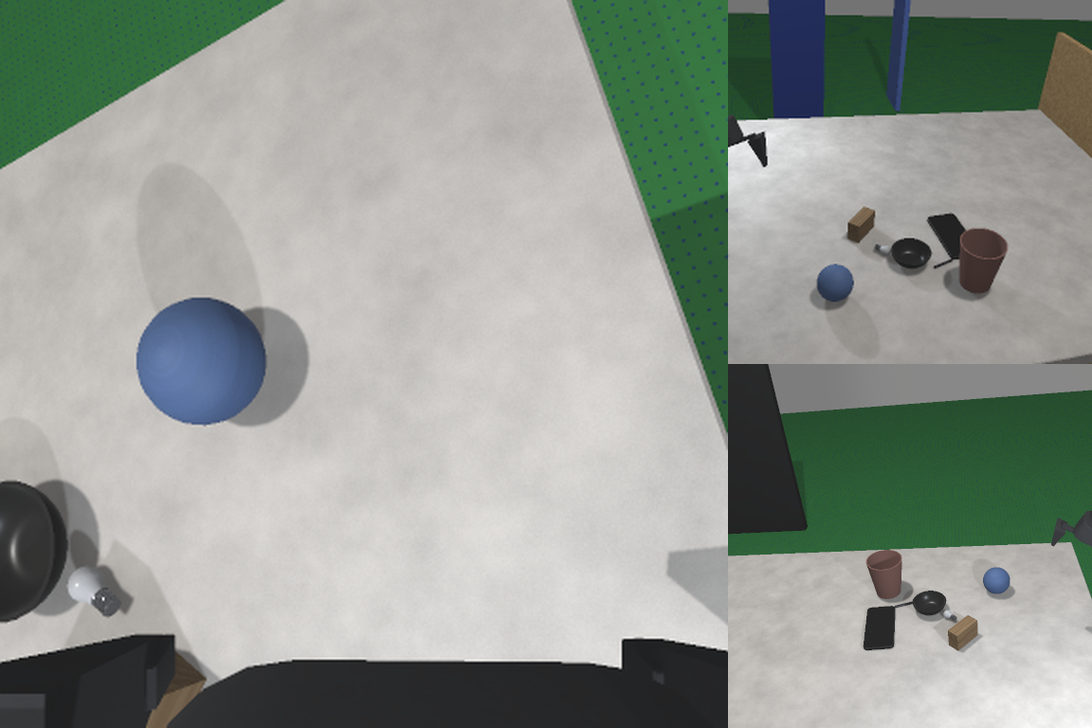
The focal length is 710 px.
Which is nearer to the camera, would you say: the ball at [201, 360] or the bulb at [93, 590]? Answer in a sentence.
In the depth comparison of the ball at [201, 360] and the bulb at [93, 590], the closer one is the ball.

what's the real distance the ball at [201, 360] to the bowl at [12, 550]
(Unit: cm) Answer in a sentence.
The estimated distance from the bowl at [12, 550] to the ball at [201, 360] is 21.9 centimeters.

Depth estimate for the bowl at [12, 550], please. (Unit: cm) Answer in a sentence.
Looking through the camera, the bowl at [12, 550] is about 44.3 centimeters away.

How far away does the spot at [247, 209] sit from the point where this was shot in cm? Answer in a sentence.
The estimated depth of the spot at [247, 209] from the camera is 41.3 centimeters.

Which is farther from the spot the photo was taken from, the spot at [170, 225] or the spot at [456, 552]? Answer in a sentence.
Between the spot at [170, 225] and the spot at [456, 552], the one lying at greater depth is the spot at [170, 225].

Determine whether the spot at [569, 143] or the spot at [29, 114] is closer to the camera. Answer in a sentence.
Between the spot at [569, 143] and the spot at [29, 114], the lens is nearest to the spot at [569, 143].

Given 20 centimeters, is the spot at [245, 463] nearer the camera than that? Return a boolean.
False

